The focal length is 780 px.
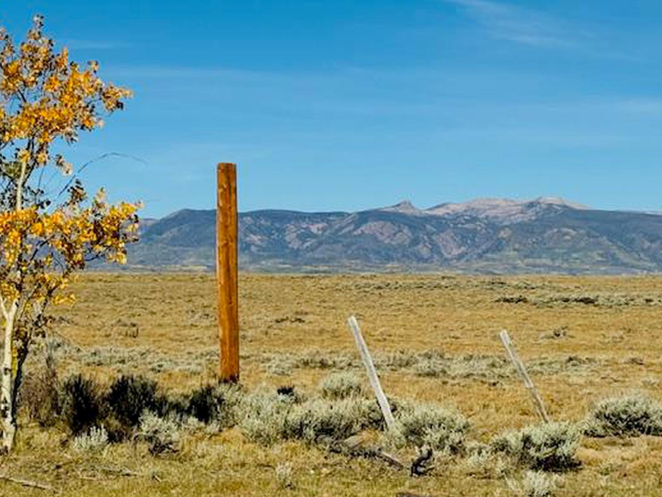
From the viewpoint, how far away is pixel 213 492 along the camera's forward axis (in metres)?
10.9

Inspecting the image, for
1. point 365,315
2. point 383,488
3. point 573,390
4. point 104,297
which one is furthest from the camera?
point 104,297

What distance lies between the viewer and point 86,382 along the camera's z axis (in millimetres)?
16305

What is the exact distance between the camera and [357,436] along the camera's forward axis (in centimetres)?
1463

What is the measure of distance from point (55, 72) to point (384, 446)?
8343mm

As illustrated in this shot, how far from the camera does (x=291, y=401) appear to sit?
53.8ft

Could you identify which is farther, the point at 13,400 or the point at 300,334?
the point at 300,334

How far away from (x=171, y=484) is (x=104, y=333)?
2527cm

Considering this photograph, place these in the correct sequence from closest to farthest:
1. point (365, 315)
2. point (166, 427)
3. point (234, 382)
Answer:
1. point (166, 427)
2. point (234, 382)
3. point (365, 315)

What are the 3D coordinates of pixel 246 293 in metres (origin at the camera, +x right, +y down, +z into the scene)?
(-7.50, 4.01, 70.18)

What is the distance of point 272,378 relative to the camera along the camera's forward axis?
2216 cm

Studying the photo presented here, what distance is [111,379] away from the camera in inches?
779

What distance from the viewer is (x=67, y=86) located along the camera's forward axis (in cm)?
1280

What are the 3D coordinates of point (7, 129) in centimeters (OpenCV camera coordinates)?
(-516, -189, 1272)

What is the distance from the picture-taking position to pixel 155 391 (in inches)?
659

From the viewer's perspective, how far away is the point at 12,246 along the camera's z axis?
12.1 meters

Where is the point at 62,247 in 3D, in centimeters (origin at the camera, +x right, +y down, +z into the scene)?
(-416, -1, 1228)

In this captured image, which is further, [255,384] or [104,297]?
[104,297]

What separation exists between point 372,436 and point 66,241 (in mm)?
6524

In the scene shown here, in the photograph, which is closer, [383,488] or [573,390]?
[383,488]

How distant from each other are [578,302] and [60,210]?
5085cm

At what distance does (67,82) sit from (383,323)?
107 ft

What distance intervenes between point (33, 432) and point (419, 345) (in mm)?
20890
